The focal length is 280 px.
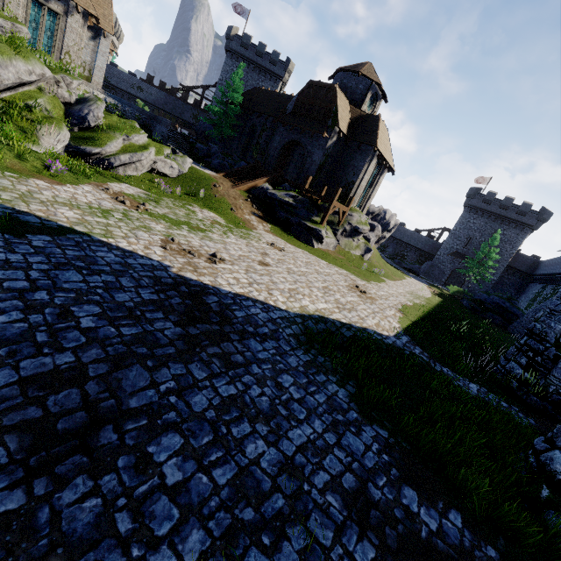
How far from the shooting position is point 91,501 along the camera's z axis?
2.80 m

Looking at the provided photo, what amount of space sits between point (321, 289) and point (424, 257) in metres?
51.4

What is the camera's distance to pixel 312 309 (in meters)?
9.81

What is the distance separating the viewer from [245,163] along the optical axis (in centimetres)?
2647

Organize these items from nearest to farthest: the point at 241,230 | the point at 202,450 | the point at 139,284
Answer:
the point at 202,450 < the point at 139,284 < the point at 241,230

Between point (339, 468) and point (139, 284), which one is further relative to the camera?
point (139, 284)

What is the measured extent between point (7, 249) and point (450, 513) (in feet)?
29.8

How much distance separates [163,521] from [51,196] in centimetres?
965

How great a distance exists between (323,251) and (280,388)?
17.9 metres

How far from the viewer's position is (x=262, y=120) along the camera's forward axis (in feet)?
109

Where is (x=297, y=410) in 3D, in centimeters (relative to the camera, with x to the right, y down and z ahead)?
(32, 242, 522)

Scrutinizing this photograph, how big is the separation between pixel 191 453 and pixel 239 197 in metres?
20.0

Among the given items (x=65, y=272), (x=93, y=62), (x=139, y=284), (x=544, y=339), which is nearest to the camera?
(x=65, y=272)

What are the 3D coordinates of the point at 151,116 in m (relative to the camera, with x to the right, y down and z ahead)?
(-14.00, -17.80, 30.38)

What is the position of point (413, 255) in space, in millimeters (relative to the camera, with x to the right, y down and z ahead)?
(26971, -5074, 56969)

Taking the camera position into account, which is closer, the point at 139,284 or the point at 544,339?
the point at 139,284

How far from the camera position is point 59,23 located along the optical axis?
24.2 m

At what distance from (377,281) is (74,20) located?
34386mm

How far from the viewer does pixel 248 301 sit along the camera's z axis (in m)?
7.96

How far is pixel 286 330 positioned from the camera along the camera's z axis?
7699mm

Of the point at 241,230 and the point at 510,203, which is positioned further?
the point at 510,203

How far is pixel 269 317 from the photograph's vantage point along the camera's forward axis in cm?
775

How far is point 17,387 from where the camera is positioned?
3.43 meters
